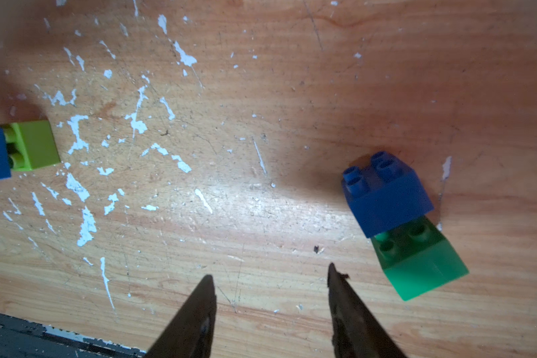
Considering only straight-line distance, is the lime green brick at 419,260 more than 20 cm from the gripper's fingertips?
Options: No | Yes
No
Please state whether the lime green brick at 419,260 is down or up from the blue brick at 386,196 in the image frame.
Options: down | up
down
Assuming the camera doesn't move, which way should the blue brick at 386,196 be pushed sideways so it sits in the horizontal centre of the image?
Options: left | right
left
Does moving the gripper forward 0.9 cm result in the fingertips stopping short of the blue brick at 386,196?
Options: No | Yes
Yes
